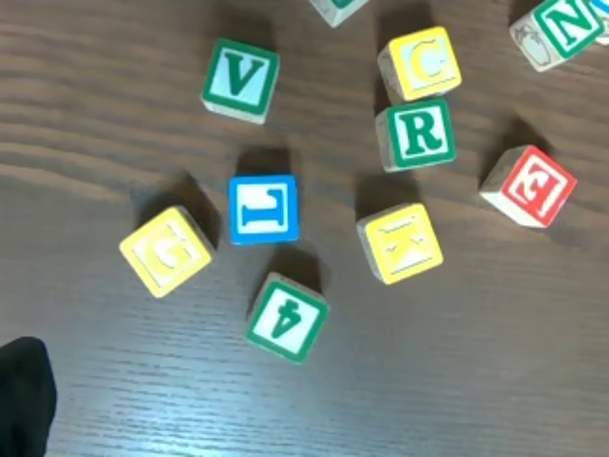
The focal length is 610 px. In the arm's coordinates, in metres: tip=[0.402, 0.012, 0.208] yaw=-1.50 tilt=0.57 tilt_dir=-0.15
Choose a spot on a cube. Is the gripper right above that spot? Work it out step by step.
Cube: at (166, 251)
Spot straight below the gripper: (283, 272)
Offset right in the image ≈ -0.051 m
Offset up in the image ≈ 0.010 m
Image right, in the arm's axes = (cos(yaw), sin(yaw)) = (cos(-1.50), sin(-1.50)) = (0.071, -0.997)
Image up, in the arm's axes = (-sin(yaw), cos(yaw)) = (0.997, 0.071)
Move = offset right × image right + offset up × image up = -0.051 × (0.071, -0.997) + 0.010 × (0.997, 0.071) = (0.006, 0.052) m
New position = tip + move = (0.402, 0.012) + (0.006, 0.052) = (0.408, 0.064) m
Distance to move = √(0.006² + 0.052²) = 0.052 m
Lined up (within 0.02 m)? 0.052 ≥ 0.02, so no
